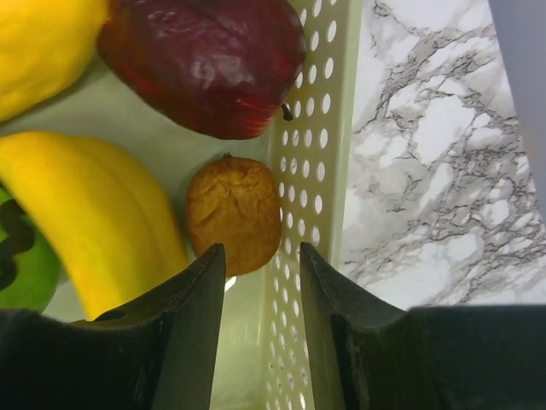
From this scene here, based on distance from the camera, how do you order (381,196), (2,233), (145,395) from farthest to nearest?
(381,196) > (2,233) > (145,395)

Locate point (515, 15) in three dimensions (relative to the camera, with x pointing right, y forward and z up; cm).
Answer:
(18.1, 24.9, 14.3)

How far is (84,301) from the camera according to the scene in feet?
0.434

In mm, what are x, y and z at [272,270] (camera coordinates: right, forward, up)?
(-2, 215, -41)

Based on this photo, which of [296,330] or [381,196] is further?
[381,196]

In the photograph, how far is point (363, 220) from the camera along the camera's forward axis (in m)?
0.245

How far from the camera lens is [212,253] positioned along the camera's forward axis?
0.423ft

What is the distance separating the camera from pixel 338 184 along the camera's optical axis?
0.462 ft

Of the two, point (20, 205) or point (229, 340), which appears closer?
point (20, 205)

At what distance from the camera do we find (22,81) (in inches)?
5.21

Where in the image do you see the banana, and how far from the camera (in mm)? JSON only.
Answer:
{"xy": [95, 222], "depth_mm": 136}

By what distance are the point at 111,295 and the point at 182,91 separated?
0.088 m

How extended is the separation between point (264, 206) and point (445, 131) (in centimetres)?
16.3

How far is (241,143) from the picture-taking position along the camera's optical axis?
0.207m

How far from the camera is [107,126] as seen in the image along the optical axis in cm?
18.4

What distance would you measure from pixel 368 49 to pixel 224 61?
129 millimetres

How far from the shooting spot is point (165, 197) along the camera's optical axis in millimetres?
190

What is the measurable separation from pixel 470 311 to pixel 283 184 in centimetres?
16.0
